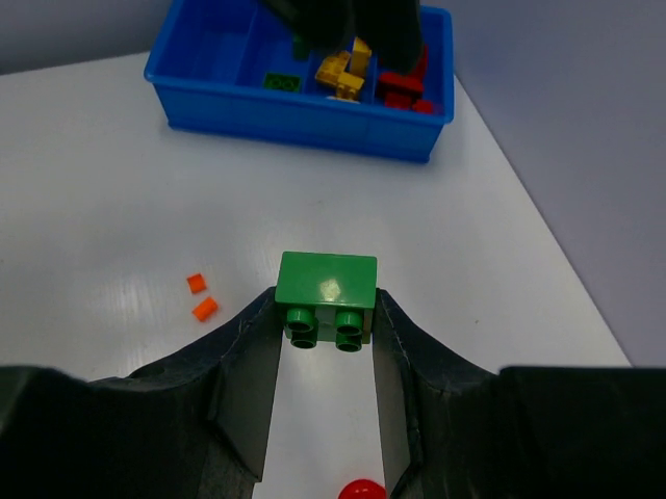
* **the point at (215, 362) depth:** 8.1 cm
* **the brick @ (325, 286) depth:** 12.9 cm
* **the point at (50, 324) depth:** 40.2 cm
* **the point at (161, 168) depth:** 49.0 cm
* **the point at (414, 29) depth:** 16.0 cm
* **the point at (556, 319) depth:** 45.8 cm
